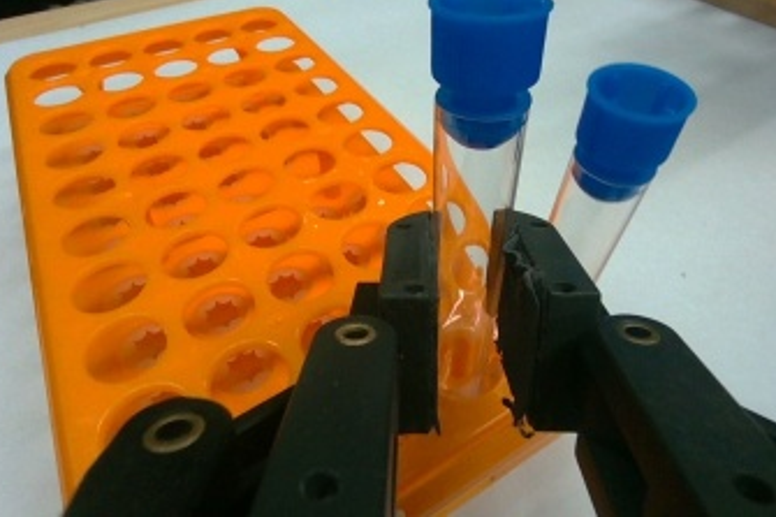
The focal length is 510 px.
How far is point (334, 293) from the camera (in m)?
0.134
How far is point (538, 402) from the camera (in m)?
0.080
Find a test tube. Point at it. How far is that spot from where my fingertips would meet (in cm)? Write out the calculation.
Where the fingertips would meet: at (462, 273), depth ≈ 11.4 cm
Test tube: at (638, 105), depth ≈ 8.2 cm
Forward = object depth − fingertip depth = 8.2 − 11.4 = -3.2 cm
Right of the fingertips ≈ 2.6 cm
Down from the fingertips ≈ -2.9 cm
Straight-line distance = √(forward² + right² + down²) = √((-3.2)² + 2.6² + (-2.9)²) = 5.0 cm
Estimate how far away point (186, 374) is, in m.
0.117
